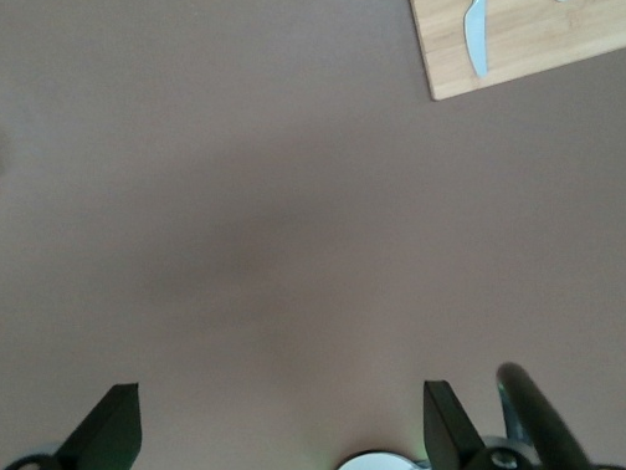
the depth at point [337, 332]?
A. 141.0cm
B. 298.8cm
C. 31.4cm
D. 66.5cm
D. 66.5cm
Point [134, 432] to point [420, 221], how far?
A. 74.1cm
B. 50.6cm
B. 50.6cm
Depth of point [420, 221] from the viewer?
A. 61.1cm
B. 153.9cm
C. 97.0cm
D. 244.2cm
A. 61.1cm
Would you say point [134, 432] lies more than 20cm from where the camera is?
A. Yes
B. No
B. No
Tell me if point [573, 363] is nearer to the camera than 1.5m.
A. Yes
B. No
A. Yes
